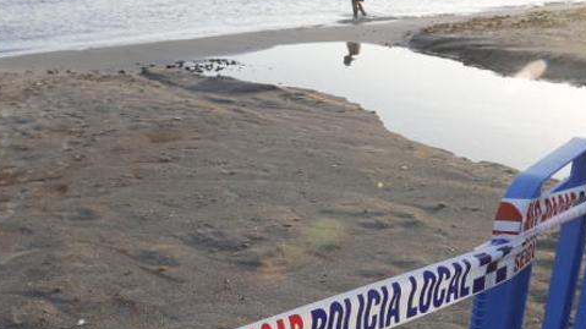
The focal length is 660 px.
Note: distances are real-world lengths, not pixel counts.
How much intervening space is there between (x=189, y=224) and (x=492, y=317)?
3880 millimetres

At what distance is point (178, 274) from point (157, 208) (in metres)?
1.44

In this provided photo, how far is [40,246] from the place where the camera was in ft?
17.7

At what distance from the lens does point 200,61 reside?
52.0 feet

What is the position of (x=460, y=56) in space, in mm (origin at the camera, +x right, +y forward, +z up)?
(3879, 15854, 2487)

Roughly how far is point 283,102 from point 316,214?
4.87 meters

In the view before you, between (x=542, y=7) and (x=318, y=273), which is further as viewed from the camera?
(x=542, y=7)

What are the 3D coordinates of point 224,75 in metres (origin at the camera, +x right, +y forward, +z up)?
(-1.46, 13.99, 1.88)

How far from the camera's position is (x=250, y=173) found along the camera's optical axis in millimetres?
7212

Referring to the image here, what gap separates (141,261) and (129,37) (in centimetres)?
1851

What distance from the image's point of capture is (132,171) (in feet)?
23.9

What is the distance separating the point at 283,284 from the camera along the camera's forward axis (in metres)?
4.83

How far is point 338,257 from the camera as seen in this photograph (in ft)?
17.3

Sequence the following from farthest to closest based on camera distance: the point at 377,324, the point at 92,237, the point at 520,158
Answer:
1. the point at 520,158
2. the point at 92,237
3. the point at 377,324

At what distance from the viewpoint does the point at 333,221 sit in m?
5.96

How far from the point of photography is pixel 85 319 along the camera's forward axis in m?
4.28

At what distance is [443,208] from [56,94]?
7325 millimetres

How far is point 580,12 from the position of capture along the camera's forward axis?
79.8ft

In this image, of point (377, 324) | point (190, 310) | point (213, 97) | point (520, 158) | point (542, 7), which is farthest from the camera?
point (542, 7)

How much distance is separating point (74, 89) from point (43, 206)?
5486mm

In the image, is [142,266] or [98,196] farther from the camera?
[98,196]

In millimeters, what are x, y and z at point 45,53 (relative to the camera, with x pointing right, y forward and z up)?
(-6879, 18091, 3092)
